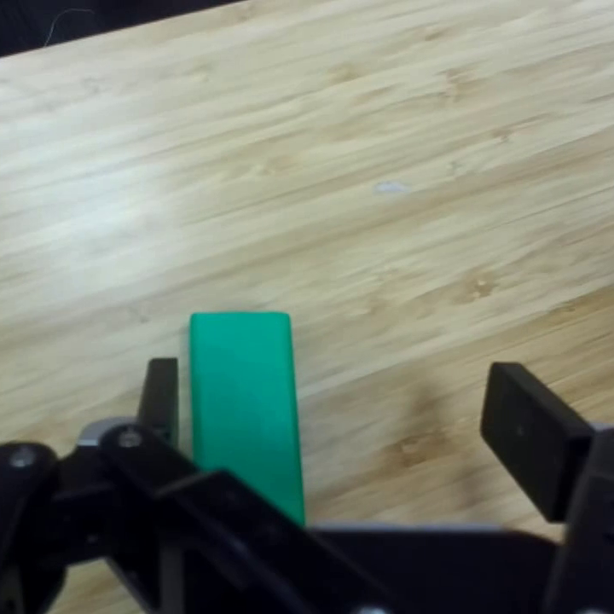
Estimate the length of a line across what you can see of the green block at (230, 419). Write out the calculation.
True span ≈ 2.9 cm
Edges: (190, 422), (297, 415)
Apparent span = √((297 − 190)² + (422 − 415)²) = 107 px
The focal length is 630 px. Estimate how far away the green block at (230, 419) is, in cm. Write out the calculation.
Distance from the camera = focal length × true span / apparent span = 630 × 2.9 / 107 = 17.1 cm
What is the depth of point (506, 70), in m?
0.224
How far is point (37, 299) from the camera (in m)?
0.184
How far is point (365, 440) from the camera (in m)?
0.182
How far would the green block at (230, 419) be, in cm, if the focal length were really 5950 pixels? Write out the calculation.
Distance from the camera = focal length × true span / apparent span = 5950 × 2.9 / 107 = 161.3 cm
